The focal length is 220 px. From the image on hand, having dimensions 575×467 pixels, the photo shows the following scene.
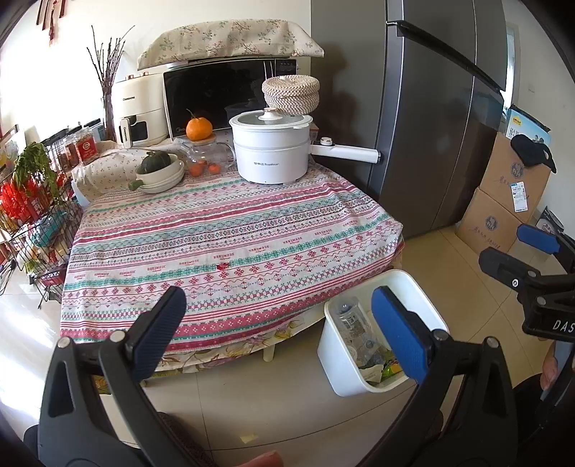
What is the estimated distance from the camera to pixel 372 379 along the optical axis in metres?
0.37

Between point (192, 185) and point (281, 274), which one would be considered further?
point (192, 185)

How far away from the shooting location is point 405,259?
78.4cm

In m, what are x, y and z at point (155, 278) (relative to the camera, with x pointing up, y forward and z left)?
(-0.098, 0.363, 0.233)

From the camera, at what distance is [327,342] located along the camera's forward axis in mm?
415

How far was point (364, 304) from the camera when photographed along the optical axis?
474mm

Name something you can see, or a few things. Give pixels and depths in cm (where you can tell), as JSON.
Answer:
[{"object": "striped tablecloth", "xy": [222, 229], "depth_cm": 48.0}, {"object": "white electric pot", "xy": [270, 151], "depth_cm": 53.5}, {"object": "wire rack", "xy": [32, 222]}, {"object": "tiny red scrap", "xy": [222, 266], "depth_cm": 39.4}]

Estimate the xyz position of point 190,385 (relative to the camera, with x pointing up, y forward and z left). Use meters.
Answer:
(-0.428, 0.449, 0.238)

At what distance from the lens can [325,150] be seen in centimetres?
58.9

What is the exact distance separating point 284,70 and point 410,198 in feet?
2.03

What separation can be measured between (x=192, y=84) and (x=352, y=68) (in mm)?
531

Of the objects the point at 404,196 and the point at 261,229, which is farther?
the point at 404,196

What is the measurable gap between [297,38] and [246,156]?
442mm

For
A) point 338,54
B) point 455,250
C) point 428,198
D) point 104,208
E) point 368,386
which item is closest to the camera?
point 368,386

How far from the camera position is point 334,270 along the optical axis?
15.11 inches

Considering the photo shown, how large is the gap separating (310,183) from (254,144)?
19.6 centimetres

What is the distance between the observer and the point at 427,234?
906 mm

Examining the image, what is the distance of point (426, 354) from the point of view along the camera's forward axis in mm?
56
